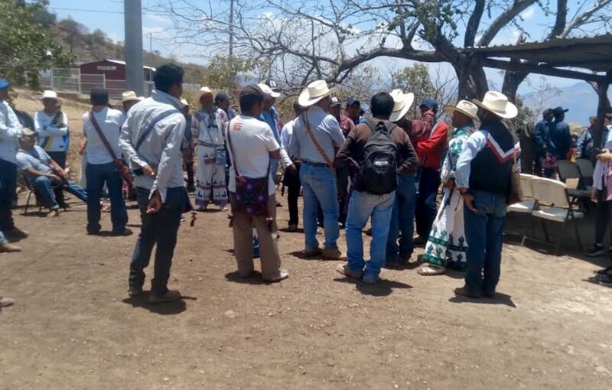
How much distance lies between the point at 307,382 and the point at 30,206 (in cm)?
721

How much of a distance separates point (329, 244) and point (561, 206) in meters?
3.35

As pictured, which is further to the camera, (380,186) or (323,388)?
(380,186)

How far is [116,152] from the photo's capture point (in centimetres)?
741

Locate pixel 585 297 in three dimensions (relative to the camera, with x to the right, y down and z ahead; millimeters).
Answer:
(2762, 1016, 6051)

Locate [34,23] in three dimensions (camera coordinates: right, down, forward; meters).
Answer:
(-5.77, -3.64, 12.98)

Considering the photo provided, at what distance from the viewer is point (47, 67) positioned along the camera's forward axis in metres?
12.6

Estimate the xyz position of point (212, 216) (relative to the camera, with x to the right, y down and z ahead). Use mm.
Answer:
(-1394, 313, 9109)

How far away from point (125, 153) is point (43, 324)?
145cm

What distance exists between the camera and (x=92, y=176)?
7426mm

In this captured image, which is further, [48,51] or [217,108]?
[48,51]

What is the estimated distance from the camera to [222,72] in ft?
44.0

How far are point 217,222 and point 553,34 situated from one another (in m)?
7.38

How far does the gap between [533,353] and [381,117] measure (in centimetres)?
247

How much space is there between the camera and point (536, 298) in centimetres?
589

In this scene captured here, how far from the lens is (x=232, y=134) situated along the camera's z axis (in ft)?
17.9

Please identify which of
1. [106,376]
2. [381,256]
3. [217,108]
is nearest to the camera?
[106,376]

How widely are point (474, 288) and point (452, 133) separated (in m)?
1.74

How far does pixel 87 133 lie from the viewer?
7.42 metres

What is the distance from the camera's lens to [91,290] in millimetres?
5383

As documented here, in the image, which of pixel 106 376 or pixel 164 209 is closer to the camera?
pixel 106 376

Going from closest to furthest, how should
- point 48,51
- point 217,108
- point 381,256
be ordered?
point 381,256, point 217,108, point 48,51

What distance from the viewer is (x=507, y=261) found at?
7.34 m
